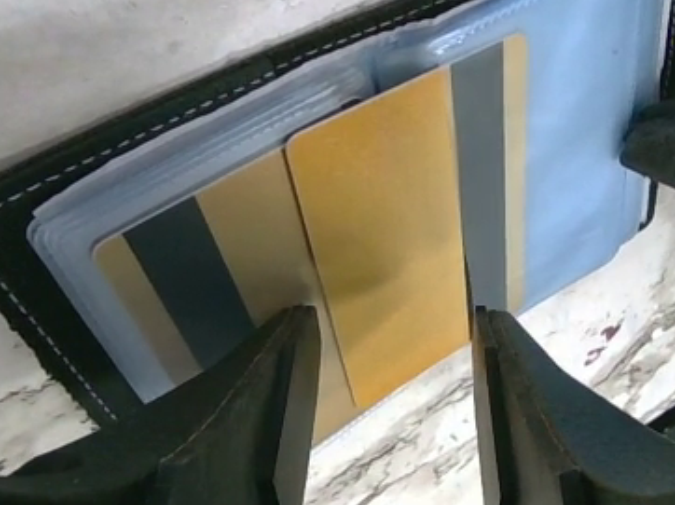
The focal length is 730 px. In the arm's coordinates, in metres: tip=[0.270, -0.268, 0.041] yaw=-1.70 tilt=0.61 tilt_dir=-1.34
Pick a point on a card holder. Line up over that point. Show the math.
Card holder: at (440, 23)
Spot straight below the gripper: (362, 288)
Offset right in the picture ≈ 0.022 m
Offset up in the picture ≈ 0.053 m
Picture right, in the arm's axes = (cos(yaw), sin(yaw)) = (cos(-1.70), sin(-1.70)) = (-0.129, -0.992)
Picture up, in the arm's axes = (-sin(yaw), cos(yaw)) = (0.992, -0.129)
Move = offset right * picture right + offset up * picture up = 0.022 * (-0.129, -0.992) + 0.053 * (0.992, -0.129) = (0.050, -0.029) m
Target = tip + move = (0.270, -0.268) + (0.050, -0.029) = (0.320, -0.297) m
Distance to move = sqrt(0.050^2 + (-0.029)^2) = 0.058 m
Lined up before the move (within 0.02 m)? 0.058 >= 0.02, so no
